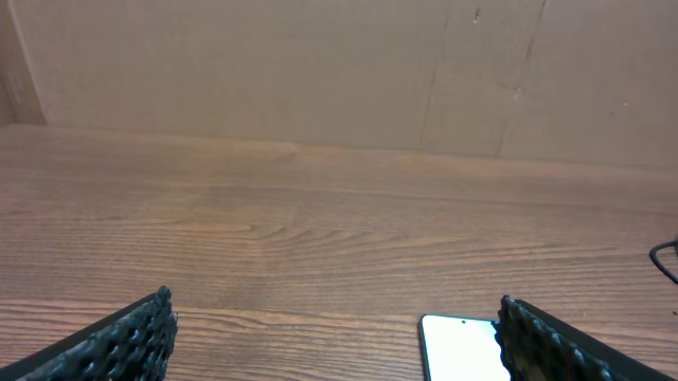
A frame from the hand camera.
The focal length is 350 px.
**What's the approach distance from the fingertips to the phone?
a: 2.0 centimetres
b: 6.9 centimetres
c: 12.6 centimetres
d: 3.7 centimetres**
c

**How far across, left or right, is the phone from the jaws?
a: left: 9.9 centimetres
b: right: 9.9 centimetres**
b

